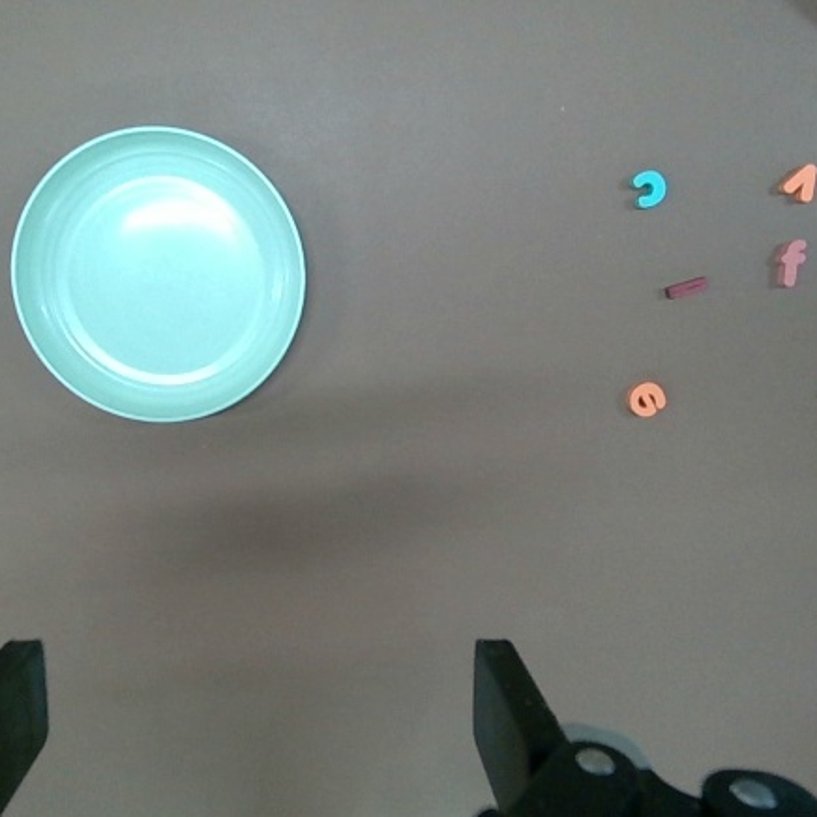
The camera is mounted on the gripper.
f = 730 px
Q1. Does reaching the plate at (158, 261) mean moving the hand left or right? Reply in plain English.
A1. The plate at (158, 261) is positioned to the gripper's left.

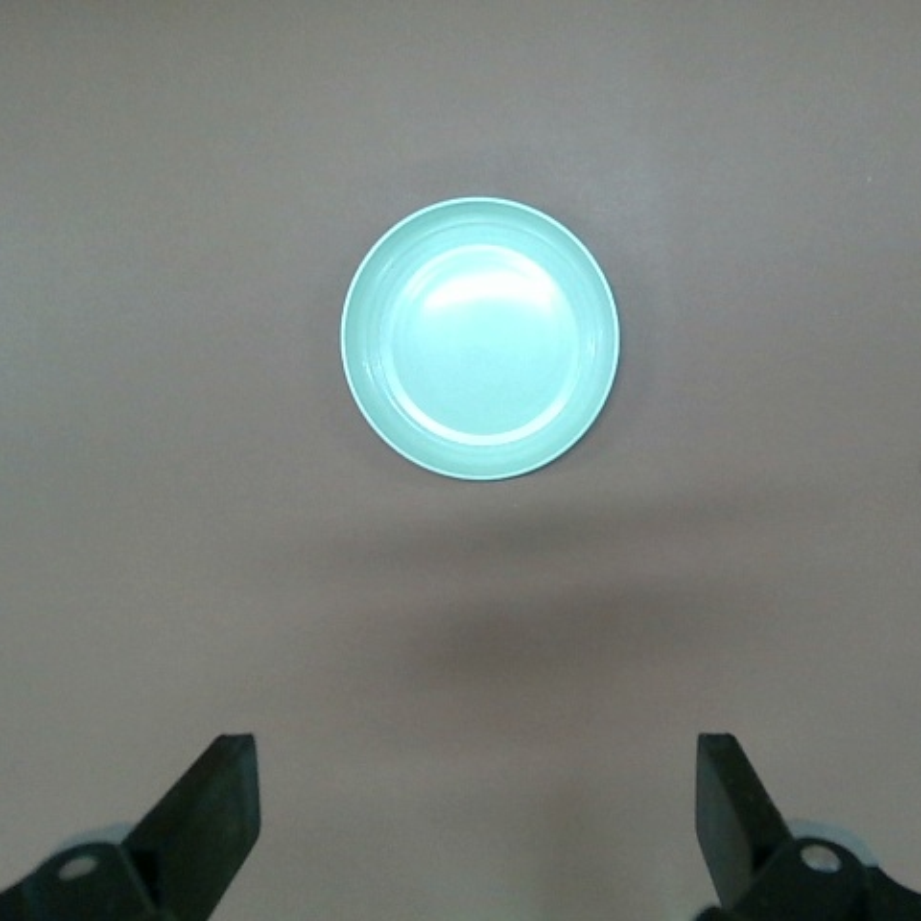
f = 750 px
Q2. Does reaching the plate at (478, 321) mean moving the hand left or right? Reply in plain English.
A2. The plate at (478, 321) is positioned to the gripper's left.

